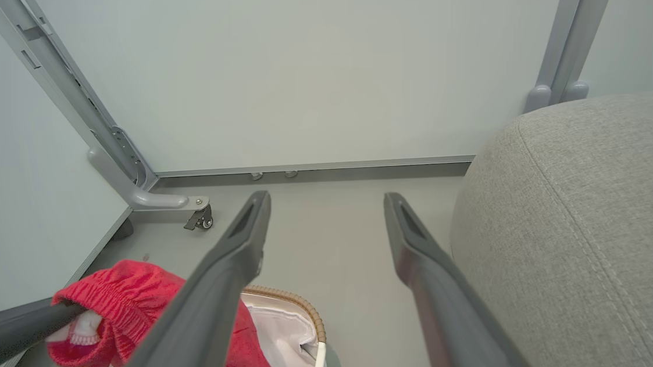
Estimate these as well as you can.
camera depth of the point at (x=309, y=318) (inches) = 14.6
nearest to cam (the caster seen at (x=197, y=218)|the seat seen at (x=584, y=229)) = seat
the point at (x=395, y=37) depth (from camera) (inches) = 19.6
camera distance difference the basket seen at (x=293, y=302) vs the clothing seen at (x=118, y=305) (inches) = 7.6
